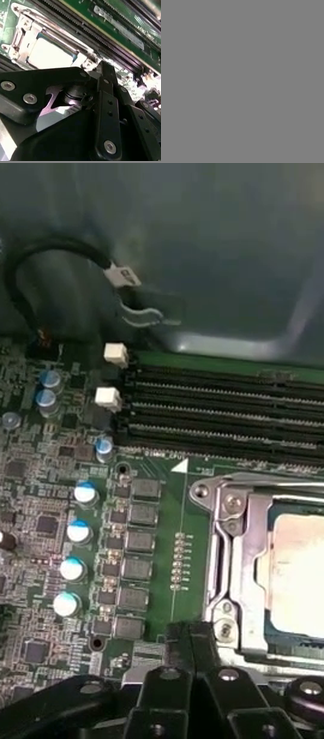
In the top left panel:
Operator: How distant is the spot at pixel x=147, y=84 from the light square at x=47, y=53? Roughly is fine.
Robot: Best guess: 10cm.
Operator: Estimate the camera's range to the spot at pixel x=4, y=78. Roughly is fine.
Robot: Estimated at 8cm.
Operator: camera to the light square at x=47, y=53 distance pls
Roughly is fine.
Robot: Its depth is about 16cm.
Operator: Is the spot at pixel x=105, y=32 located more distant from the camera compared to the spot at pixel x=147, y=84?
Robot: nope
